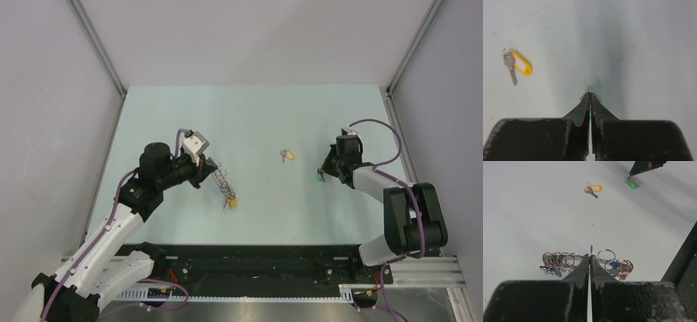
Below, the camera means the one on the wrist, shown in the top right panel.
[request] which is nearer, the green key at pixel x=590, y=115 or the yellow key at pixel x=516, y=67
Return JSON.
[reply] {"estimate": "green key"}
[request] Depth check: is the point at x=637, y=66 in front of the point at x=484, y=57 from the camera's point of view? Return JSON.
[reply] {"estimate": true}
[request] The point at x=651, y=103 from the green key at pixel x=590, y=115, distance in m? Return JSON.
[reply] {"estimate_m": 0.101}
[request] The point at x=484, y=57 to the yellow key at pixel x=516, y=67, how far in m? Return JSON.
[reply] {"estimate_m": 0.079}
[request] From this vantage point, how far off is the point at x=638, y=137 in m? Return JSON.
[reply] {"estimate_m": 0.032}
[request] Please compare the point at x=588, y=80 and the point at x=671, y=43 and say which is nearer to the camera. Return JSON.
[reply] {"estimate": "point at x=671, y=43"}
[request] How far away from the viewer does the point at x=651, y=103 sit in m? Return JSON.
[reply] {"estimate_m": 0.158}
